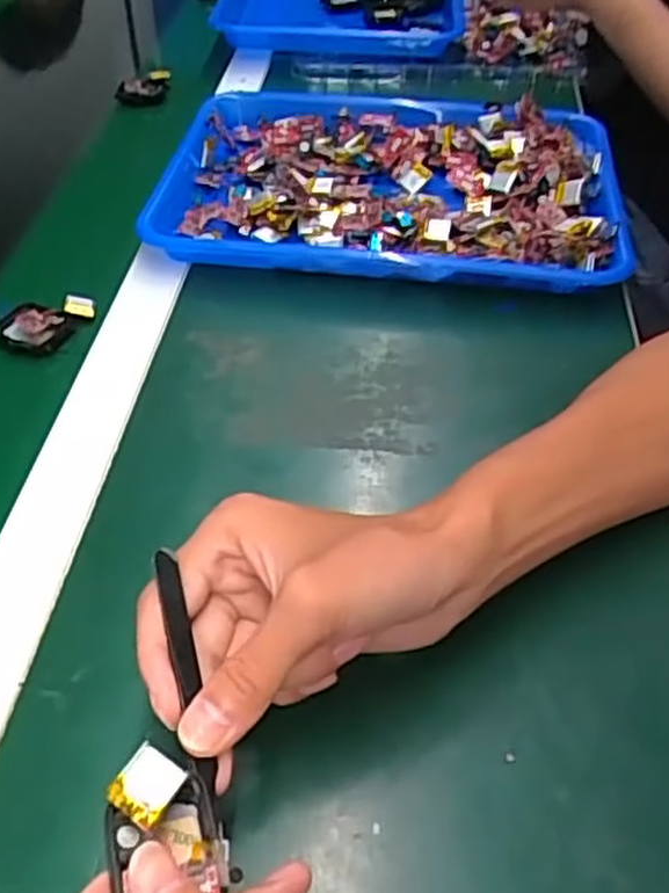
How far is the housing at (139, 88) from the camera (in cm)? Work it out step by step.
Opposite edges: (115, 94), (170, 86)
True size ≈ 5.4 cm
Size in pixels = √((170 - 115)² + (94 - 86)²) = 56 px
Focal length ≈ 850 px
Distance from the camera = focal length × true size / size in pixels = 850 × 5.4 / 56 = 82.0 cm
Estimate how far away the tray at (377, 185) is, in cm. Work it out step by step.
Opposite edges: (142, 210), (634, 247)
True size ≈ 38.3 cm
Size in pixels = √((634 - 142)² + (247 - 210)²) = 493 px
Distance from the camera = focal length × true size / size in pixels = 850 × 38.3 / 493 = 66.0 cm
